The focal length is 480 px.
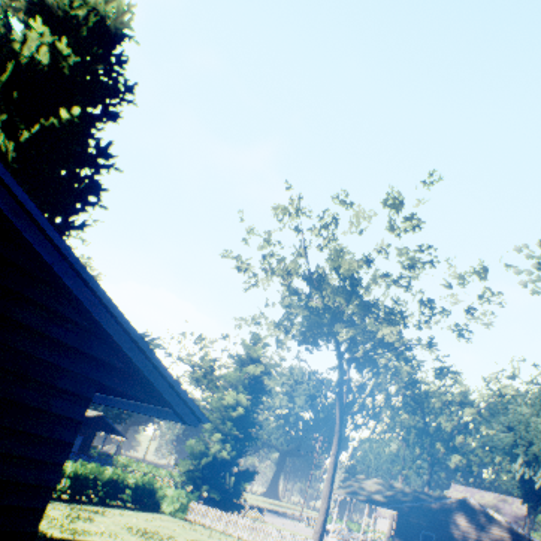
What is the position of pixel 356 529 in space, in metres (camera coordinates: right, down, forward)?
(11.06, 33.72, 56.61)

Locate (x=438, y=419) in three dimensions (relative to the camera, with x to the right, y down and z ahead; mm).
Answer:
(20279, 18053, 53731)

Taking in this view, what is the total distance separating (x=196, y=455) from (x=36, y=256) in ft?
123

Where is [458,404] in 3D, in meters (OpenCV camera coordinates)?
(22.41, 16.09, 53.25)

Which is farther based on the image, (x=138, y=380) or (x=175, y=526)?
(x=175, y=526)

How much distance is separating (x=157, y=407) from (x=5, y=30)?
18.1 meters

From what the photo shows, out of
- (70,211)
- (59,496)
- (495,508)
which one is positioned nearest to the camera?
(70,211)

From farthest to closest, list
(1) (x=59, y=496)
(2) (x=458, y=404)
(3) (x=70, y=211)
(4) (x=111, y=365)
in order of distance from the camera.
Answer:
(2) (x=458, y=404), (1) (x=59, y=496), (3) (x=70, y=211), (4) (x=111, y=365)

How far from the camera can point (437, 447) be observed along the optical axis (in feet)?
168

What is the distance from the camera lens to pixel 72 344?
5179 mm

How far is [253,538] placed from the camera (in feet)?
93.7

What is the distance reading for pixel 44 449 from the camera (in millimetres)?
4873

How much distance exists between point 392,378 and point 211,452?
105 feet

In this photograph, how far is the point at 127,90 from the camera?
2006 centimetres

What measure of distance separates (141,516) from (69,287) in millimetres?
28961

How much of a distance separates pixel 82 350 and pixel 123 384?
0.70 meters

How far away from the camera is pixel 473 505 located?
31222 millimetres

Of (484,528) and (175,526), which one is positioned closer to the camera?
(175,526)

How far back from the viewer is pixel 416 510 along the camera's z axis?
3291 centimetres

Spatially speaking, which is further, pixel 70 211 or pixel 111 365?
pixel 70 211

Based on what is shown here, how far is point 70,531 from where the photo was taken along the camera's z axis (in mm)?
19087

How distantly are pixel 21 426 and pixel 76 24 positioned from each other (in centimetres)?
1880

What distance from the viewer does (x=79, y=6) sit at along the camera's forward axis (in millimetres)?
19856
